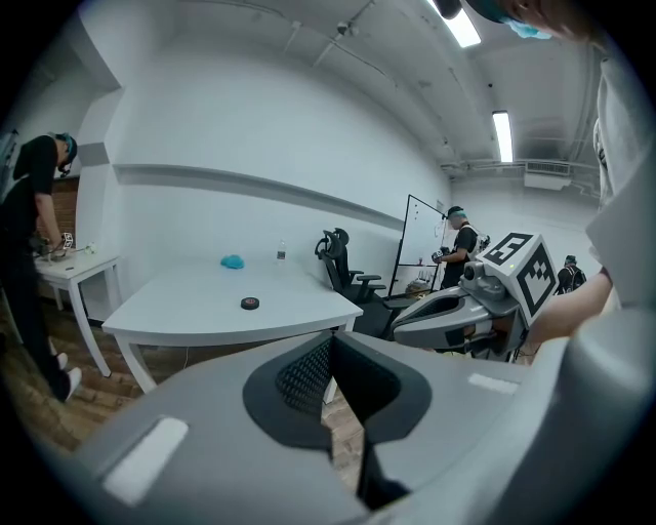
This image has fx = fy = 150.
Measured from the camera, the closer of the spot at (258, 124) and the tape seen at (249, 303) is the tape seen at (249, 303).
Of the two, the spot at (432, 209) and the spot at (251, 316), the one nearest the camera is the spot at (251, 316).
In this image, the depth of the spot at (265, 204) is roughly 1.35 m.
